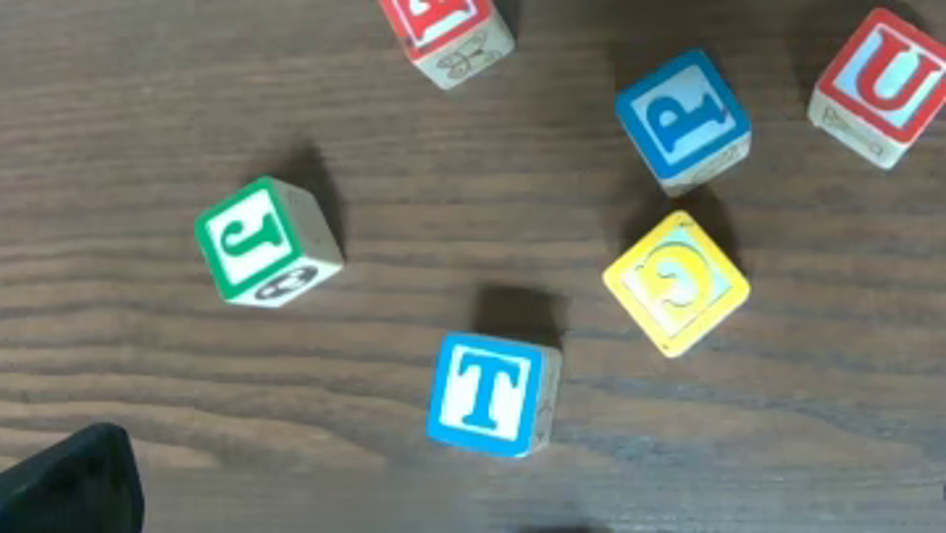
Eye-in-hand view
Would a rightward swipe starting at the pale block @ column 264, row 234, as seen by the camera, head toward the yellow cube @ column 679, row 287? yes
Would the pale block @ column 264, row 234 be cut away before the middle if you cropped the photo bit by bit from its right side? no
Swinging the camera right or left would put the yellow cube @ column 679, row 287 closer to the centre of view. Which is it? right
